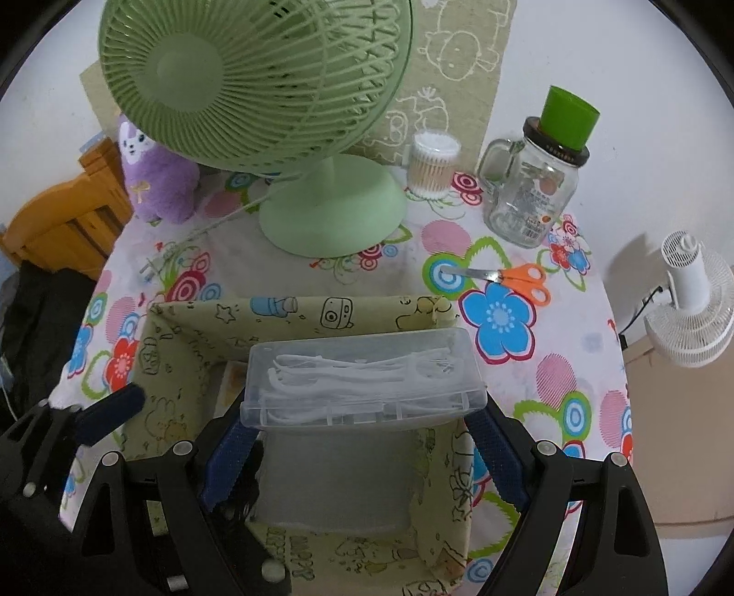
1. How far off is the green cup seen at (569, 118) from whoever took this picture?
about 14.7 centimetres
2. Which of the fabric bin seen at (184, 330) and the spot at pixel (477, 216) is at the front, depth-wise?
the fabric bin seen at (184, 330)
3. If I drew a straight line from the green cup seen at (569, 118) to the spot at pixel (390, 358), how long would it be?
about 24.9 centimetres
